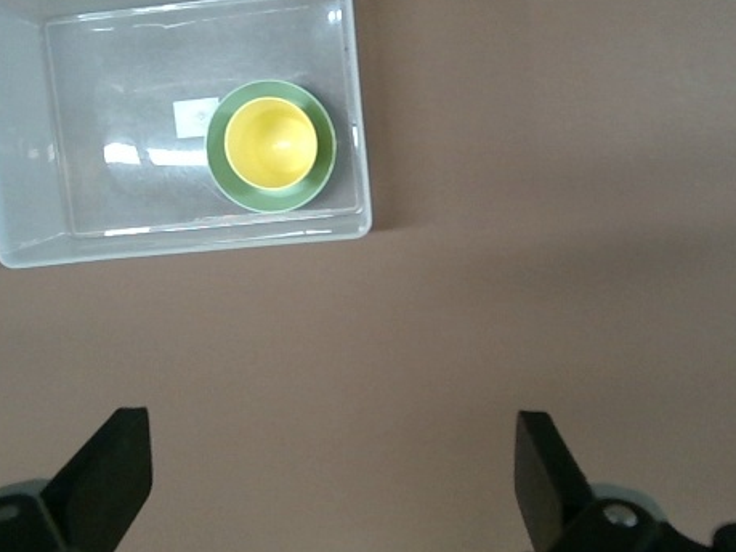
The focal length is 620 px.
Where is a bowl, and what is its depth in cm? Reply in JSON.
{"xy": [228, 178], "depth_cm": 58.0}
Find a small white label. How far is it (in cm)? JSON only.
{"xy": [194, 119], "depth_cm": 61.0}
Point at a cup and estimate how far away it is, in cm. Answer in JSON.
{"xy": [271, 143], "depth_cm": 57.3}
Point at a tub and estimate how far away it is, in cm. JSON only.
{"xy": [7, 129], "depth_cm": 55.1}
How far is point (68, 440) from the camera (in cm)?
64.4
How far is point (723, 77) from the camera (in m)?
0.582
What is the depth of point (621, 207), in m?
0.597
